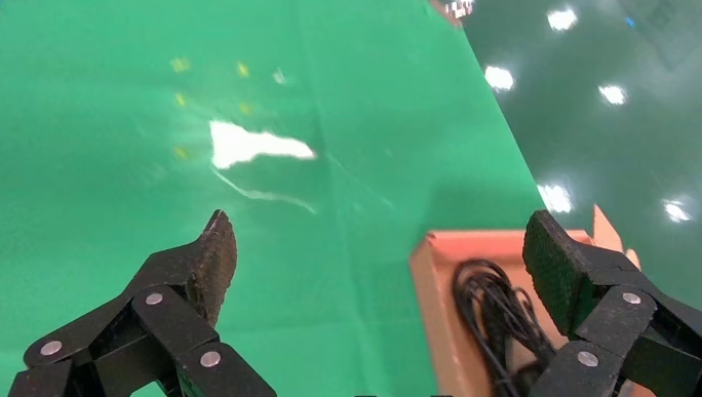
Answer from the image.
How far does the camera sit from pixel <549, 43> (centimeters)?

197.4 cm.

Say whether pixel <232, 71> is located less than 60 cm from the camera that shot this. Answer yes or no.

Yes.

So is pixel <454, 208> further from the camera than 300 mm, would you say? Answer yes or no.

Yes.

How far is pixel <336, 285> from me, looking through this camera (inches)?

14.8 in.

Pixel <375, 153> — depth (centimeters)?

47.5 cm.

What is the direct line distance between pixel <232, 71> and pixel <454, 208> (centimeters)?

28.1 cm.

